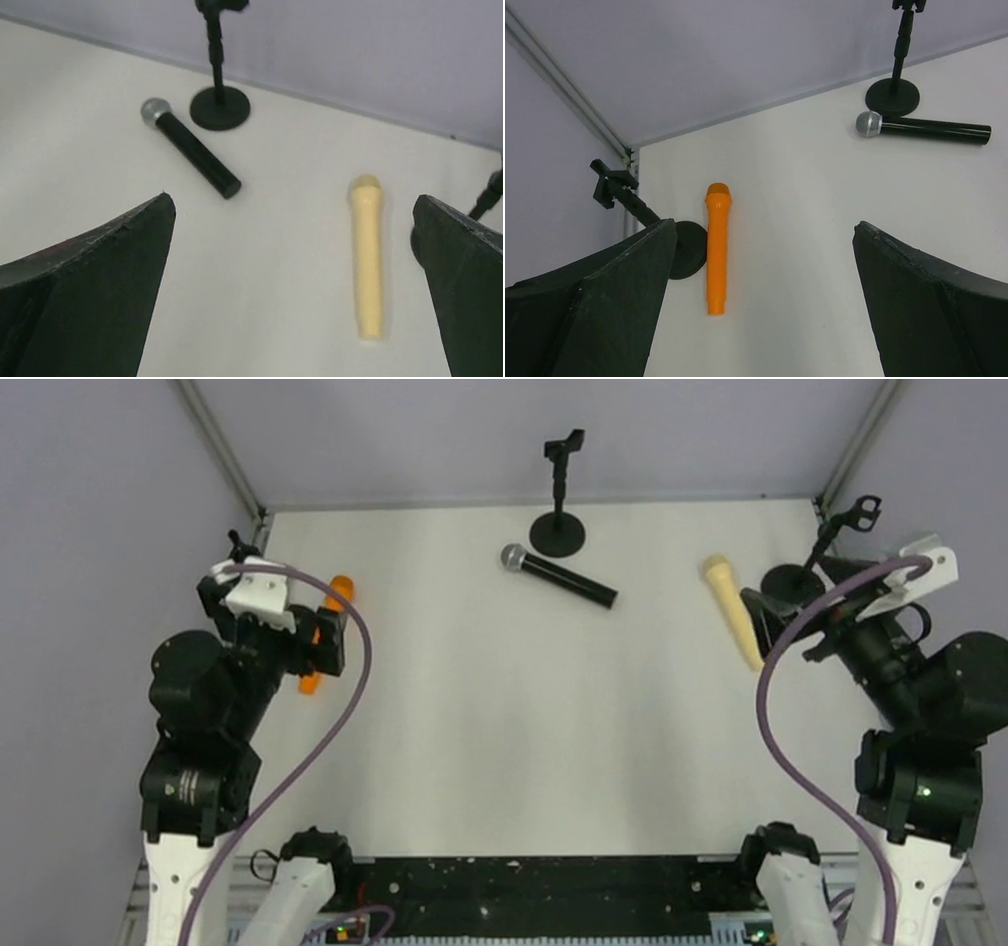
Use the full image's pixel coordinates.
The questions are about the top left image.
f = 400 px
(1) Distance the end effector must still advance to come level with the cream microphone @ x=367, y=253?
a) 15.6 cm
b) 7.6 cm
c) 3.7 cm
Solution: a)
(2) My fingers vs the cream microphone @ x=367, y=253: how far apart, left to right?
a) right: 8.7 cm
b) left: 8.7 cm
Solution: a)
